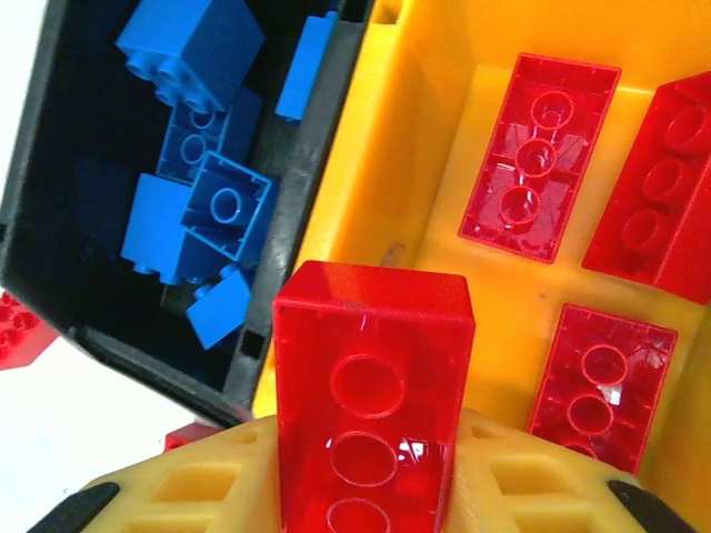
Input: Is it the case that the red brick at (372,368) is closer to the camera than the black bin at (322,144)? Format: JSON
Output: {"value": true}
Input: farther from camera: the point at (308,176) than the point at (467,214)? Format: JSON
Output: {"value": false}
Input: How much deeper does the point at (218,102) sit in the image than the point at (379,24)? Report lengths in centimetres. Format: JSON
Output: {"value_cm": 6.6}
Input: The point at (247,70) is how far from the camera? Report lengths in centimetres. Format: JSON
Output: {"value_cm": 17.8}
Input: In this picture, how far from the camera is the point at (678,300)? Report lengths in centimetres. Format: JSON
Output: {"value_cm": 14.4}
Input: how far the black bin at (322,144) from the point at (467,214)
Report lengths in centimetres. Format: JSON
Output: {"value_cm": 6.4}
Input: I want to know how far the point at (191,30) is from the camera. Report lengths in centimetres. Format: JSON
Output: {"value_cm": 15.1}
